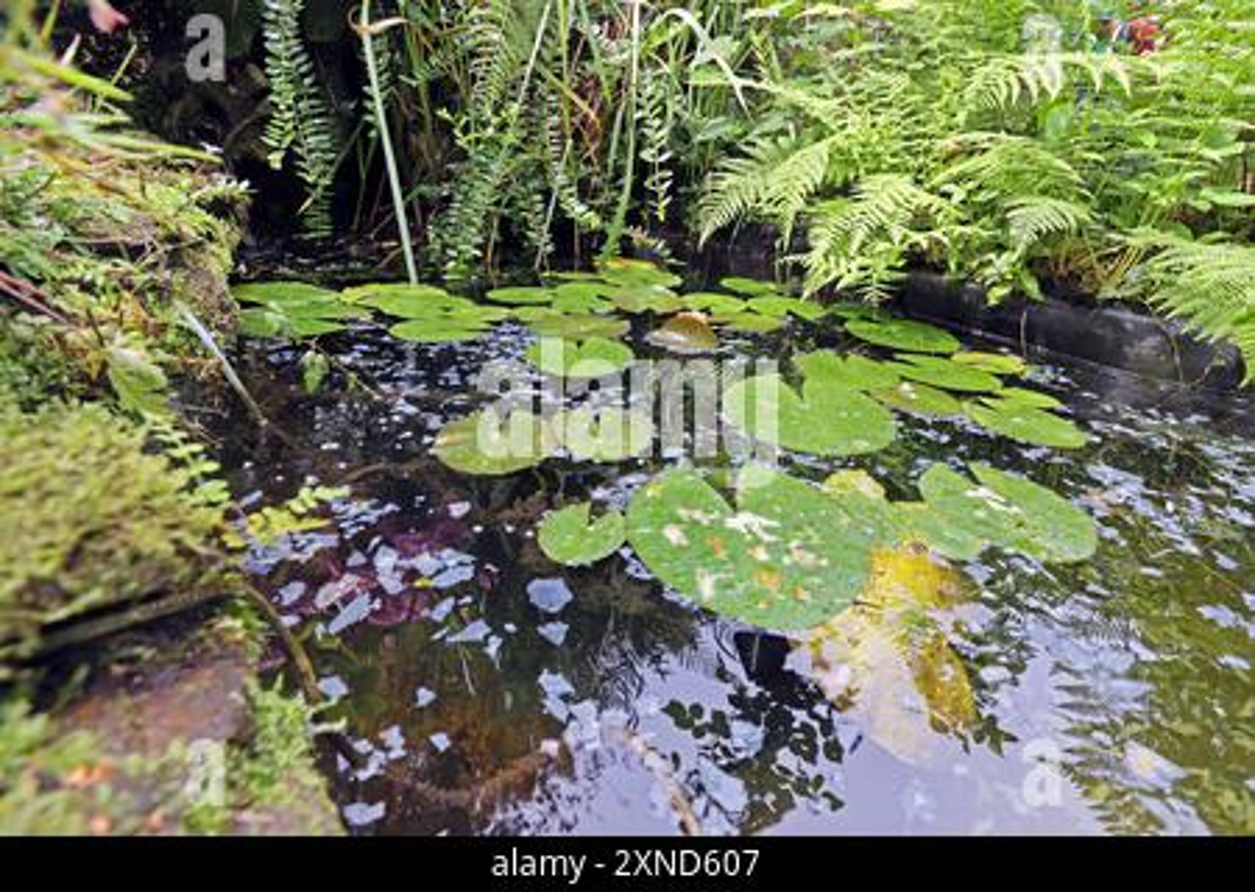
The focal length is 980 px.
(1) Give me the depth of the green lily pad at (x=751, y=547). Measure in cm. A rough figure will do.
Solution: 88 centimetres.
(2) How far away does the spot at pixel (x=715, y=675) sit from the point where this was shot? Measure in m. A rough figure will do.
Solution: Looks like 0.80 metres.
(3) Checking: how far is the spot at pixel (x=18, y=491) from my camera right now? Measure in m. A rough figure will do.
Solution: The spot at pixel (x=18, y=491) sits about 0.63 metres away.
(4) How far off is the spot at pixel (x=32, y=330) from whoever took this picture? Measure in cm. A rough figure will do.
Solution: Its depth is about 84 centimetres.
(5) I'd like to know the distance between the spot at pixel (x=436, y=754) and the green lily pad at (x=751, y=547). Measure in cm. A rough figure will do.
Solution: ~33 centimetres
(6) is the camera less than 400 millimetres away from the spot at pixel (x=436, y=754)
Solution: no
